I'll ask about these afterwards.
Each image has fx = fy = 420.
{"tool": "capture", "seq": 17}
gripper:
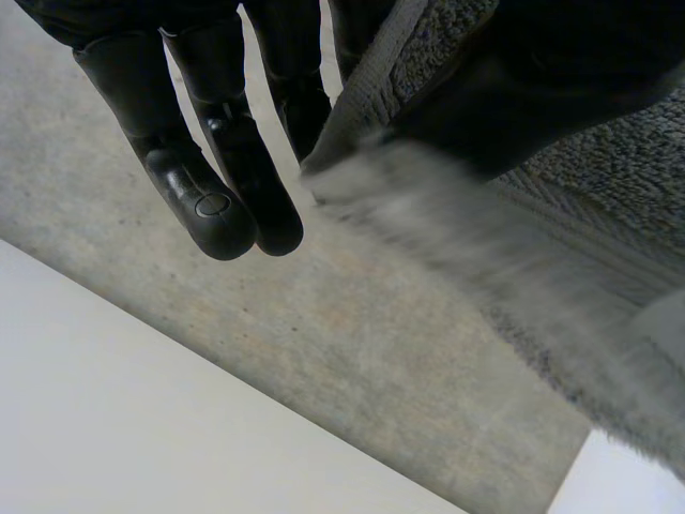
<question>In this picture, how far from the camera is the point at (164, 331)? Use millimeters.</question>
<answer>744</answer>
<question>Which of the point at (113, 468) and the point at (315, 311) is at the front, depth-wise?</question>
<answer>point at (113, 468)</answer>
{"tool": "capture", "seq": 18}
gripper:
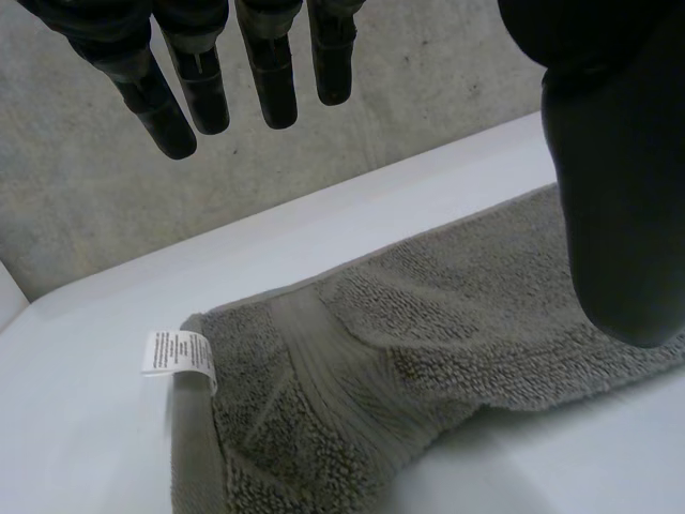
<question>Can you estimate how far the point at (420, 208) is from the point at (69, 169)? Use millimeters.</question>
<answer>483</answer>
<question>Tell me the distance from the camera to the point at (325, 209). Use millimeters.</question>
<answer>574</answer>
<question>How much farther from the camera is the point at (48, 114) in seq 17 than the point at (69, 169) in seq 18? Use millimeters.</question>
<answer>214</answer>
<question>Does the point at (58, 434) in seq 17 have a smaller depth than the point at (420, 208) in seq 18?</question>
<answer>No</answer>
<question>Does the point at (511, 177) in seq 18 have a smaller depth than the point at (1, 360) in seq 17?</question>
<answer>Yes</answer>
